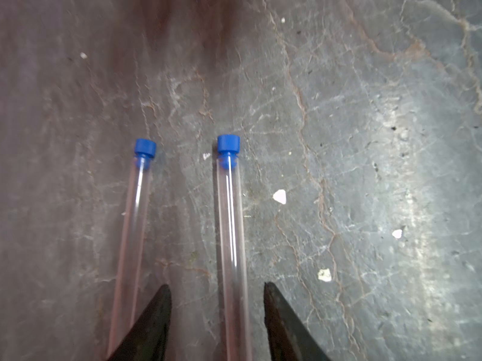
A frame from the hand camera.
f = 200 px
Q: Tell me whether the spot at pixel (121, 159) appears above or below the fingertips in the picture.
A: Above
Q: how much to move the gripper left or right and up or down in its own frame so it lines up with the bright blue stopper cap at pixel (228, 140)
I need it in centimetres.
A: 0.7 cm right, 4.9 cm up
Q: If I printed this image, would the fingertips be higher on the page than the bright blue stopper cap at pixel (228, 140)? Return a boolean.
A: False
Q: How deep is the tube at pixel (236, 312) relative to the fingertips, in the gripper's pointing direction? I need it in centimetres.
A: 1.5 cm
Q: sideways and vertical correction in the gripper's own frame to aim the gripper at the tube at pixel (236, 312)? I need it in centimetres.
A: 1.1 cm right, 3.8 cm down
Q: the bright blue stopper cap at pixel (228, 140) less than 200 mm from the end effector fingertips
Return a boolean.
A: True
